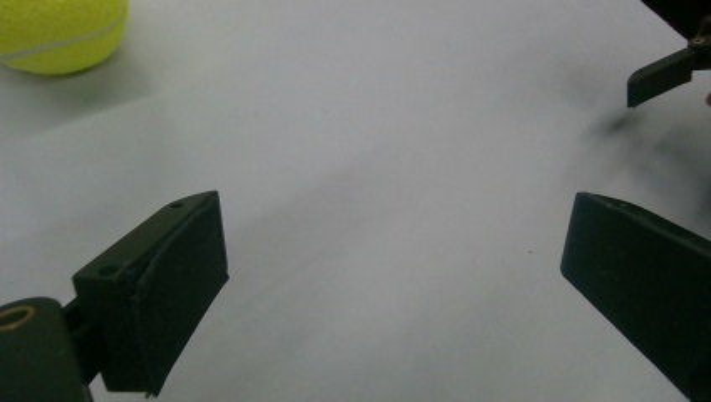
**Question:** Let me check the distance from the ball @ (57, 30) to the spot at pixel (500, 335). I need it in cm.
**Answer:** My estimate is 22.8 cm.

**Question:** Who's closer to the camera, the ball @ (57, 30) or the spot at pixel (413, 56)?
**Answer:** It's the ball @ (57, 30).

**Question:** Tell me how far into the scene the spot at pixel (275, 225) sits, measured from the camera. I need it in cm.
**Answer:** 16.9 cm, roughly.

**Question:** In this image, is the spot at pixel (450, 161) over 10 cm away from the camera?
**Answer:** yes

